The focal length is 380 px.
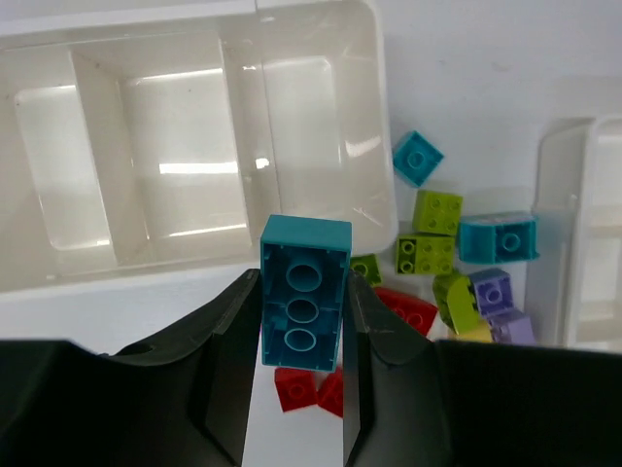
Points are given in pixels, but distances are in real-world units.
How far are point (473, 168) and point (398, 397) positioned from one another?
30.5cm

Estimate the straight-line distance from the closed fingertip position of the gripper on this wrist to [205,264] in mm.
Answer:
98

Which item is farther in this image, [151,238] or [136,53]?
[151,238]

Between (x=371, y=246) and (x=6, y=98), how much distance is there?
0.935ft

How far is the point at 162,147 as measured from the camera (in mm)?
291

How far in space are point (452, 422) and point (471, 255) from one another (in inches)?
11.49

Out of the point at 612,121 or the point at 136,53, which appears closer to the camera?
the point at 136,53

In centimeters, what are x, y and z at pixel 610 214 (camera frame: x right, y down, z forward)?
(26.3, -2.0, 33.1)

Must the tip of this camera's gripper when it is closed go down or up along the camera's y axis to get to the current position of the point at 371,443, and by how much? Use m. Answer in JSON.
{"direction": "down", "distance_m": 0.021}

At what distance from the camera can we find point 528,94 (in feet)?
1.01

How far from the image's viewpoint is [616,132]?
1.035 ft

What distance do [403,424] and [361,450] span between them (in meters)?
0.04

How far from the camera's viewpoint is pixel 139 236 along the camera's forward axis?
0.935 ft

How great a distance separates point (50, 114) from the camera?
0.28 m

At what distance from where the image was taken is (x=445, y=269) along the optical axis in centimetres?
31.1

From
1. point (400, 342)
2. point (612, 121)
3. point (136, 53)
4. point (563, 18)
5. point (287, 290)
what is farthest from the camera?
point (563, 18)

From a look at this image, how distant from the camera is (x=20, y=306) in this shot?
0.31m

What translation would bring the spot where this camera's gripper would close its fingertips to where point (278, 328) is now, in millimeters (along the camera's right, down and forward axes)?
(-7, 20, 2)

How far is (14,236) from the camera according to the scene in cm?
26.7

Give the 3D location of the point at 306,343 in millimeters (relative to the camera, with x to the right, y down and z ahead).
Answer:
(-2, 42, 151)

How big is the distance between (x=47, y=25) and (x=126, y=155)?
0.10 metres

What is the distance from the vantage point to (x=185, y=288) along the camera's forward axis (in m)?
0.32

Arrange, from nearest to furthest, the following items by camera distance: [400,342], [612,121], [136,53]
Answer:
[400,342], [136,53], [612,121]

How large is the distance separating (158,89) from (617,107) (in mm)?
373

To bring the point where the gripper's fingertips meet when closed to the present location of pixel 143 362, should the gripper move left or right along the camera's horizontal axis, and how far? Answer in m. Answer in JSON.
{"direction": "left", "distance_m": 0.020}

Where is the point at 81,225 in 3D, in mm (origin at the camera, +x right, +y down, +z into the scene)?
(-181, -9, 298)
